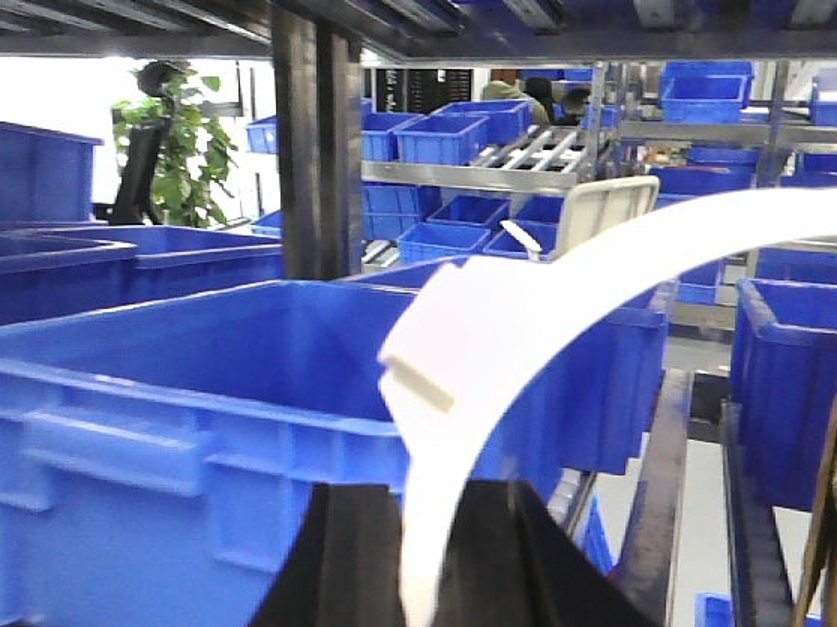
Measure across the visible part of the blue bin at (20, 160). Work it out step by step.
Real size ≈ 13.8 cm
Edges: (14, 220), (25, 126)
Size in pixels = √((25 - 14)² + (220 - 126)²) = 95 px
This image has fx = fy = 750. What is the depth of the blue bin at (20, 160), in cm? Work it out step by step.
Distance = focal length × real size / size in pixels = 750 × 13.8 / 95 = 108.9 cm
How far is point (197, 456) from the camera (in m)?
0.34
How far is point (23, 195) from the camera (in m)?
1.09
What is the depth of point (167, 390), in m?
0.36
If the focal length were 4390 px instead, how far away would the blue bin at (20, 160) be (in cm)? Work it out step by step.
Distance = focal length × real size / size in pixels = 4390 × 13.8 / 95 = 637.7 cm
